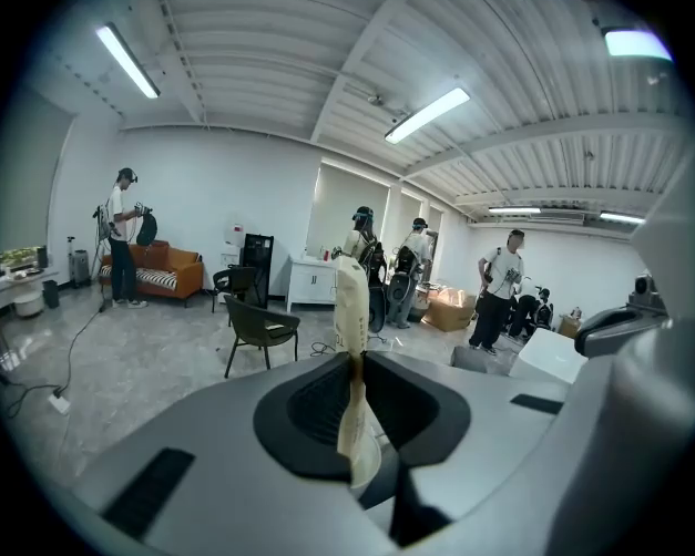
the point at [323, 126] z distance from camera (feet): 6.0
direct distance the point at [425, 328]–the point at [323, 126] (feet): 11.4
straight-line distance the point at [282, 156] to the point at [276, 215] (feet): 3.2
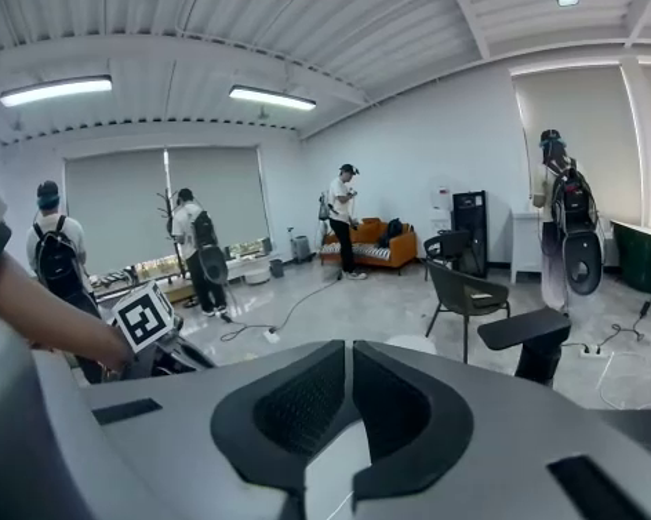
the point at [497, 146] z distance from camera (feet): 5.9
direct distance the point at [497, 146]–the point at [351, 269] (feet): 8.5
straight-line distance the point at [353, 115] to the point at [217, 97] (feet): 7.2
